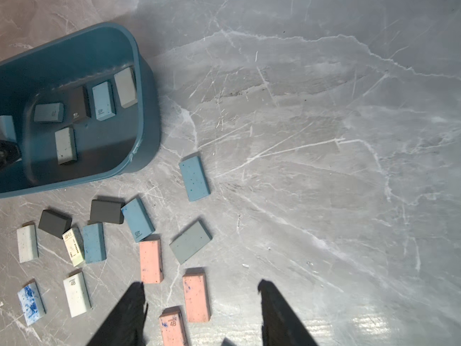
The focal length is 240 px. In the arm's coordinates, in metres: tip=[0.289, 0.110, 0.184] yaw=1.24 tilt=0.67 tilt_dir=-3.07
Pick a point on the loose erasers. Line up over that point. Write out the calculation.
Loose erasers: at (151, 261)
Spot straight below the gripper: (251, 233)
Offset right in the image ~ -0.114 m
Offset up in the image ~ -0.033 m
Image right, in the arm's axes = (cos(yaw), sin(yaw)) = (cos(1.24), sin(1.24)) = (0.325, 0.946)
Image up, in the arm's axes = (-sin(yaw), cos(yaw)) = (-0.946, 0.325)
Move = offset right * image right + offset up * image up = -0.114 * (0.325, 0.946) + (-0.033) * (-0.946, 0.325) = (-0.006, -0.119) m
Goal = tip + move = (0.289, 0.110) + (-0.006, -0.119) = (0.283, -0.009) m
Length of the move = sqrt((-0.006)**2 + (-0.119)**2) = 0.119 m
Lined up before the move (within 0.02 m)? 0.119 >= 0.02, so no
